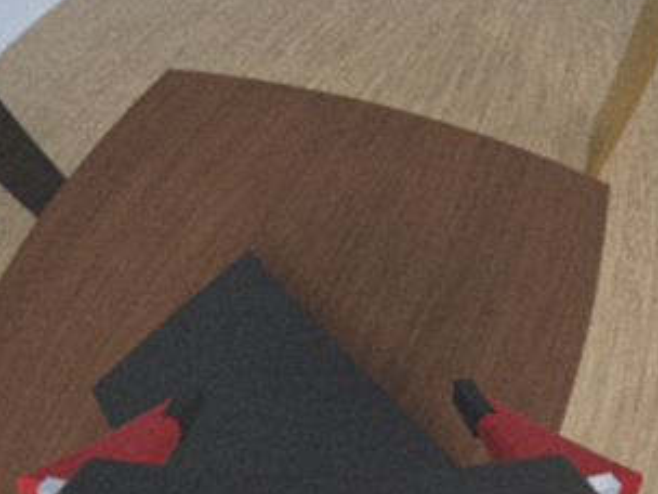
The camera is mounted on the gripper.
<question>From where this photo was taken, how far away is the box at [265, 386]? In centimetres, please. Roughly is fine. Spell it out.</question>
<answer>Twenty-three centimetres.</answer>
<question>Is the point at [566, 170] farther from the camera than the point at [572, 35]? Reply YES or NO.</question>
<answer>NO.</answer>
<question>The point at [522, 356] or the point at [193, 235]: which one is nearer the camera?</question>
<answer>The point at [522, 356].</answer>
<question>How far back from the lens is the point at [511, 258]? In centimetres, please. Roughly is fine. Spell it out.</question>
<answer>Twenty-nine centimetres.</answer>
